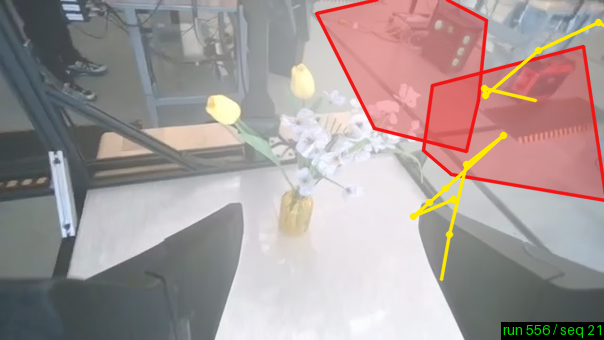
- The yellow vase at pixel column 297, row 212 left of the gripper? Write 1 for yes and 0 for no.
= 1
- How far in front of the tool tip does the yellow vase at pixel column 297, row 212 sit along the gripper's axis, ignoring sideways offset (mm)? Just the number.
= 393
